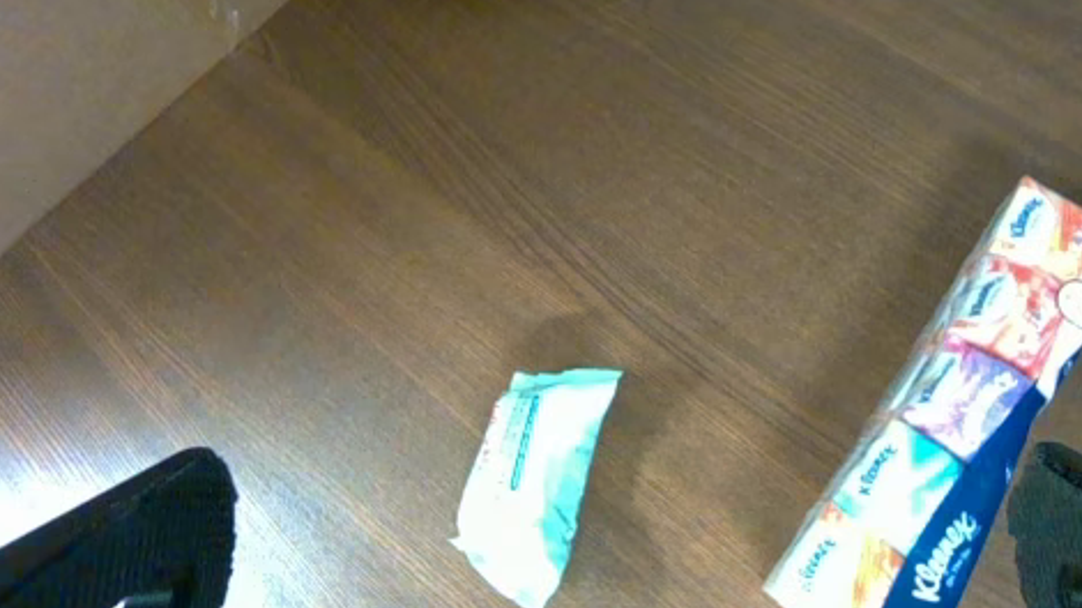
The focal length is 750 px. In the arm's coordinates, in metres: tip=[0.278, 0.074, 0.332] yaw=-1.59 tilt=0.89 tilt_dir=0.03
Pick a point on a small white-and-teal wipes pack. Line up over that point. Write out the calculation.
Small white-and-teal wipes pack: pixel (528, 475)
Spot straight below the gripper: (686, 548)
Gap right in the picture ≈ -0.081 m
Gap up in the picture ≈ 0.033 m
Picture right, in the arm's axes = (cos(yaw), sin(yaw)) = (cos(-1.59), sin(-1.59)) = (-0.019, -1.000)
Picture up, in the arm's axes = (-sin(yaw), cos(yaw)) = (1.000, -0.019)
Move = gap right × picture right + gap up × picture up = -0.081 × (-0.019, -1.000) + 0.033 × (1.000, -0.019) = (0.035, 0.080) m
Target = tip + move = (0.278, 0.074) + (0.035, 0.080) = (0.313, 0.154) m
Length of the move = √(0.035² + 0.080²) = 0.087 m
Already lined up (within 0.02 m)? 0.087 ≥ 0.02, so no
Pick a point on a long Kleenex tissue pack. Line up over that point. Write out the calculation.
Long Kleenex tissue pack: pixel (871, 572)
Spot straight below the gripper: (686, 548)
Gap right in the picture ≈ 0.087 m
Gap up in the picture ≈ -0.012 m
Picture right, in the arm's axes = (cos(yaw), sin(yaw)) = (cos(-1.59), sin(-1.59)) = (-0.019, -1.000)
Picture up, in the arm's axes = (-sin(yaw), cos(yaw)) = (1.000, -0.019)
Move = gap right × picture right + gap up × picture up = 0.087 × (-0.019, -1.000) + (-0.012) × (1.000, -0.019) = (-0.014, -0.087) m
Target = tip + move = (0.278, 0.074) + (-0.014, -0.087) = (0.264, -0.013) m
Length of the move = √((-0.014)² + (-0.087)²) = 0.088 m
Already lined up (within 0.02 m)? 0.088 ≥ 0.02, so no
